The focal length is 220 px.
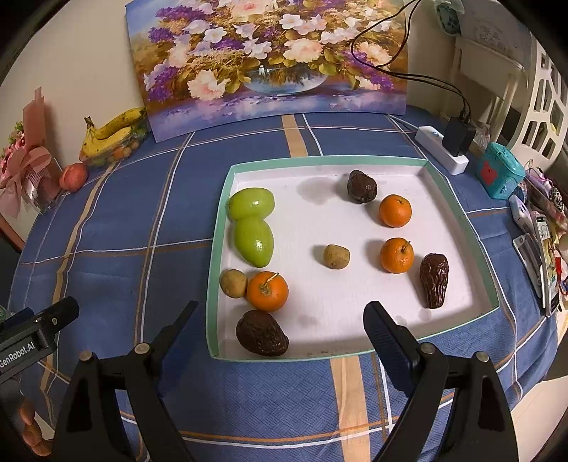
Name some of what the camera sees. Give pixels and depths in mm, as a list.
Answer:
- shallow white tray (355, 222): 240 mm
- orange (267, 291): 175 mm
- dark wrinkled fruit (261, 333): 159 mm
- small brown fruit (233, 283): 191 mm

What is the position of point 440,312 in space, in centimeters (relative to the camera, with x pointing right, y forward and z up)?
(16.3, 17.4, -7.1)

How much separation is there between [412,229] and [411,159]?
0.115 meters

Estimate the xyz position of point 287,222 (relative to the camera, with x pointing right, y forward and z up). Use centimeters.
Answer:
(0.5, 24.7, 2.5)

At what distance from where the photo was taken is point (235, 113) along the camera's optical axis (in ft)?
1.275

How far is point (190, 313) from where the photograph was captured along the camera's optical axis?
9.1 centimetres

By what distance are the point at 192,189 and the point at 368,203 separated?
245 mm

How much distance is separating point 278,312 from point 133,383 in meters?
0.153

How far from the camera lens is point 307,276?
210 millimetres

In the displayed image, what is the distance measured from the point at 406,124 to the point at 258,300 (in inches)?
18.57

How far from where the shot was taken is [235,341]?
0.181m

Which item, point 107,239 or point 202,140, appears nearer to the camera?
point 107,239

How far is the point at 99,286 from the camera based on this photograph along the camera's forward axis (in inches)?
8.59

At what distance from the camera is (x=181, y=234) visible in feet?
0.831

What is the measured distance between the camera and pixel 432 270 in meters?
0.173

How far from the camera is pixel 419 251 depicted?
21.3 cm

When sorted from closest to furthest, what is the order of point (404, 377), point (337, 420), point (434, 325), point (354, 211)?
point (404, 377), point (337, 420), point (434, 325), point (354, 211)

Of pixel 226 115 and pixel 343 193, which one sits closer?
pixel 343 193
